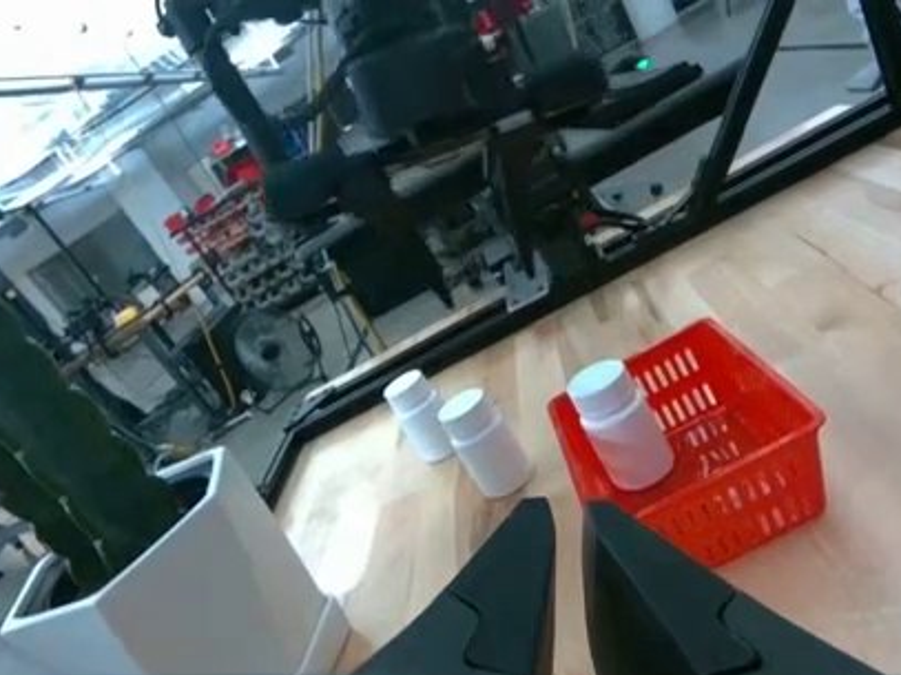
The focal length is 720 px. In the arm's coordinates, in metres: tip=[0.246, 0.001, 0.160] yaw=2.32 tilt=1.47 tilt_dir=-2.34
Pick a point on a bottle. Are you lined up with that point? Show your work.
Bottle: at (620, 430)
Going straight down, the gripper lands: below the picture
Offset right in the picture: about -0.012 m
Offset up in the picture: about 0.264 m
Picture right, in the arm's axes = (cos(yaw), sin(yaw)) = (cos(2.32), sin(2.32)) = (-0.681, 0.732)
Picture up, in the arm's axes = (-sin(yaw), cos(yaw)) = (-0.732, -0.681)
Move = offset right * picture right + offset up * picture up = -0.012 * (-0.681, 0.732) + 0.264 * (-0.732, -0.681) = (-0.185, -0.189) m
Goal = tip + move = (0.246, 0.001) + (-0.185, -0.189) = (0.061, -0.188) m
Length of the move = sqrt((-0.185)^2 + (-0.189)^2) = 0.264 m
Lined up (within 0.02 m)? 0.264 >= 0.02, so no
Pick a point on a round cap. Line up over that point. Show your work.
Round cap: at (601, 390)
Going straight down, the gripper lands: below the picture
Offset right in the picture: about -0.012 m
Offset up in the picture: about 0.273 m
Picture right, in the arm's axes = (cos(yaw), sin(yaw)) = (cos(2.32), sin(2.32)) = (-0.681, 0.732)
Picture up, in the arm's axes = (-sin(yaw), cos(yaw)) = (-0.732, -0.681)
Move = offset right * picture right + offset up * picture up = -0.012 * (-0.681, 0.732) + 0.273 * (-0.732, -0.681) = (-0.192, -0.195) m
Goal = tip + move = (0.246, 0.001) + (-0.192, -0.195) = (0.054, -0.194) m
Length of the move = sqrt((-0.192)^2 + (-0.195)^2) = 0.274 m
Already lined up (within 0.02 m)? 0.274 >= 0.02, so no
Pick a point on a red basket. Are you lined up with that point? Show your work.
Red basket: at (740, 494)
Going straight down, the gripper lands: below the picture
Offset right in the picture: about 0.030 m
Offset up in the picture: about 0.189 m
Picture right, in the arm's axes = (cos(yaw), sin(yaw)) = (cos(2.32), sin(2.32)) = (-0.681, 0.732)
Picture up, in the arm's axes = (-sin(yaw), cos(yaw)) = (-0.732, -0.681)
Move = offset right * picture right + offset up * picture up = 0.030 * (-0.681, 0.732) + 0.189 * (-0.732, -0.681) = (-0.159, -0.107) m
Goal = tip + move = (0.246, 0.001) + (-0.159, -0.107) = (0.087, -0.106) m
Length of the move = sqrt((-0.159)^2 + (-0.107)^2) = 0.192 m
Lined up (within 0.02 m)? 0.192 >= 0.02, so no
